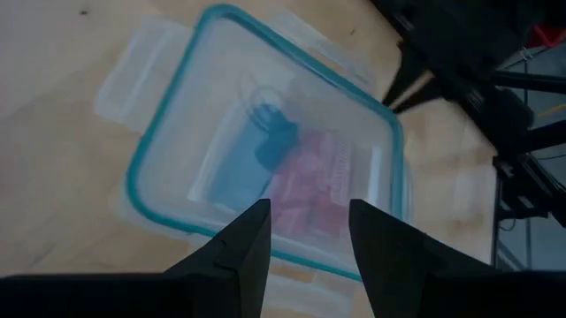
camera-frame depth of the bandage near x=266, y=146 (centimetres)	31
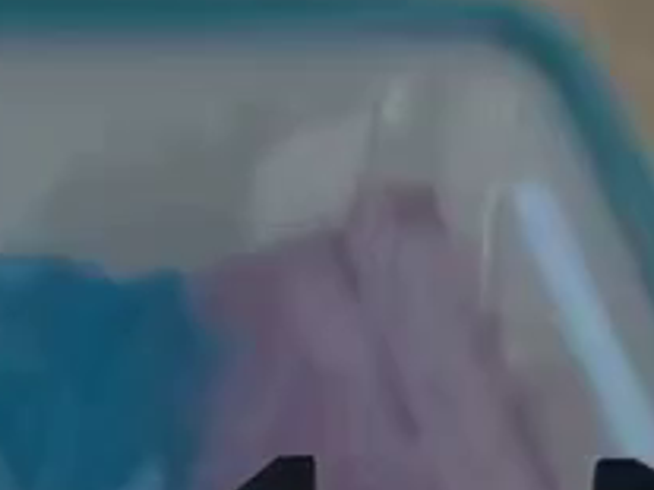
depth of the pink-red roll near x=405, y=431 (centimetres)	27
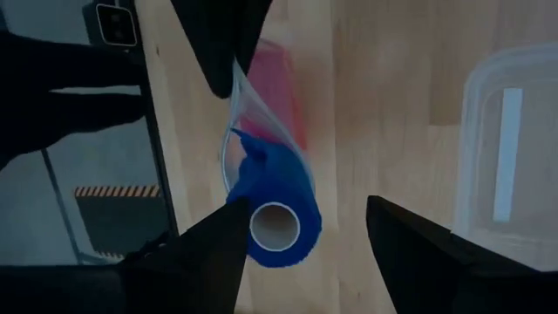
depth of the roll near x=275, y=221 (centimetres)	12
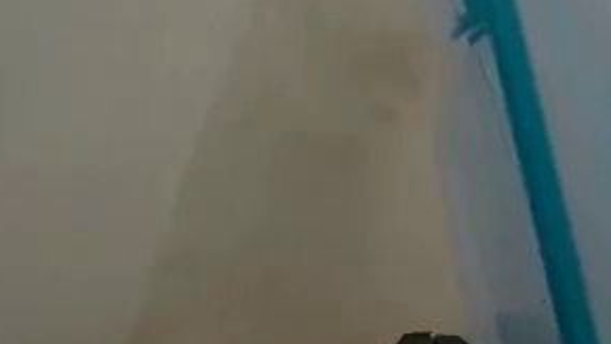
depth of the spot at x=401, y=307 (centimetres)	15
